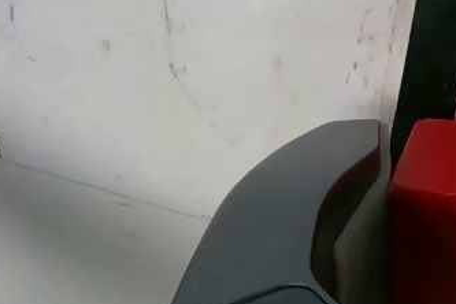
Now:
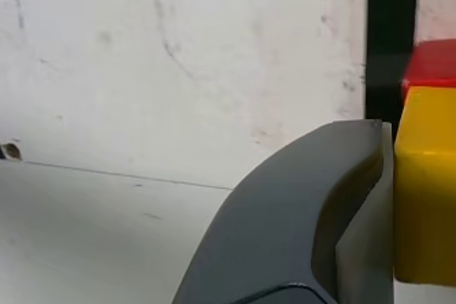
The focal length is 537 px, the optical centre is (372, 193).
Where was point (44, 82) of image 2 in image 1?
[32, 81]
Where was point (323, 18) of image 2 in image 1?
[355, 65]
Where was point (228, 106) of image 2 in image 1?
[232, 140]
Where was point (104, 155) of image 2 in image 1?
[91, 167]
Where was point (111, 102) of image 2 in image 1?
[104, 114]
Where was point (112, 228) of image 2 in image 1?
[92, 241]
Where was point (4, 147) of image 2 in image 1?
out of view
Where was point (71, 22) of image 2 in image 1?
[68, 23]
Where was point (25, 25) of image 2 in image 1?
[16, 17]
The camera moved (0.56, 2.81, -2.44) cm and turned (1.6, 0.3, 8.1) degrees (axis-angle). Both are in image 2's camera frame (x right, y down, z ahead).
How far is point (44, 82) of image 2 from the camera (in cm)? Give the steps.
In image 1: (32, 81)
Lens distortion: small
Corrected for the turn = (32, 81) rotated by (-1.6, -0.3, -8.1) degrees = (18, 145)
Parallax in y = 145 - 82 = 63 px
Pixels from centre = 145 - 193 = -48 px
Depth = (focal length * move down - pixels from centre * move ahead) / parallax = (537 * 2.81 - (-48) * (-2.44)) / 63 = (1508.97 - 117.12) / 63 = 1391.85 / 63 = 22.1 cm
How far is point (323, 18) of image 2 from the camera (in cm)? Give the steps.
In image 1: (355, 65)
Lens distortion: small
Corrected for the turn = (355, 65) rotated by (-1.6, -0.3, -8.1) degrees = (336, 85)
Parallax in y = 85 - 18 = 67 px
Pixels from centre = 85 - 193 = -108 px
Depth = (focal length * move down - pixels from centre * move ahead) / parallax = (537 * 2.81 - (-108) * (-2.44)) / 67 = (1508.97 - 263.52) / 67 = 1245.45 / 67 = 18.6 cm
